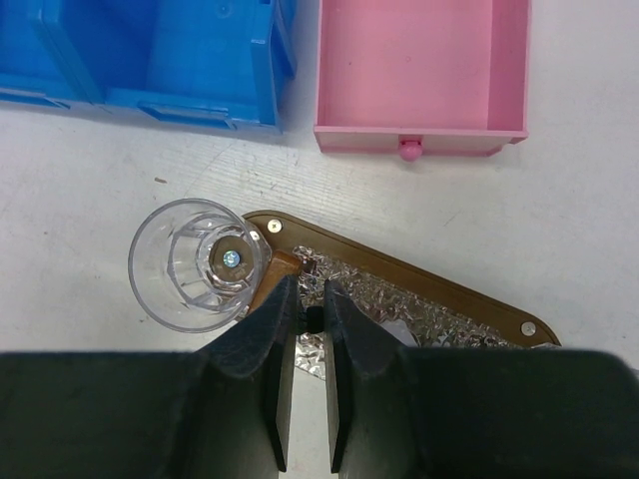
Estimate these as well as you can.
Give me the range from the camera to point (191,193). Round it. Answer in a sentence. -> The distance from the camera to point (191,193) comes out to 14 inches.
Is the camera more than 20 inches away from point (424,223)? -> No.
Give me the depth of point (115,331). Round it. Answer in a sentence. -> The z-distance from the camera to point (115,331) is 14 inches.
Which one is deeper in the image, point (95,177) or point (100,104)? Answer in a sentence. -> In terms of distance to the camera, between point (100,104) and point (95,177) the larger belongs to point (95,177).
From point (100,104), how far is point (424,223)? Round it. Answer in a sentence. -> Point (424,223) lies at a distance from point (100,104) of about 11 inches.
Let me check the distance from point (445,265) to point (115,331). Round it. Answer in a sentence. -> The distance separating point (445,265) and point (115,331) is roughly 12 inches.
